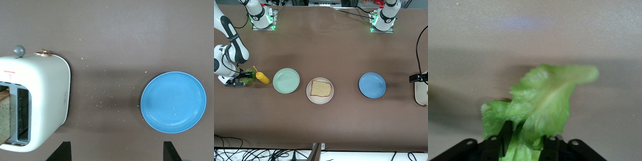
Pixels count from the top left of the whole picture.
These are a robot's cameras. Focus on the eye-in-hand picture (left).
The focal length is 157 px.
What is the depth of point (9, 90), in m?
0.346
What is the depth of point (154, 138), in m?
0.530
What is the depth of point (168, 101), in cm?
49.2
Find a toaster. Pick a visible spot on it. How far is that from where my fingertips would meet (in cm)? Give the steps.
Where the fingertips would meet: at (117, 144), depth ≈ 16.4 cm
Toaster: at (35, 100), depth ≈ 33.3 cm
Forward = object depth - fingertip depth = 33.3 - 16.4 = 16.9 cm
Right of the fingertips ≈ -18.7 cm
Down from the fingertips ≈ -3.1 cm
Straight-line distance = sqrt(forward^2 + right^2 + down^2) = sqrt(16.9^2 + (-18.7)^2 + (-3.1)^2) = 25.4 cm
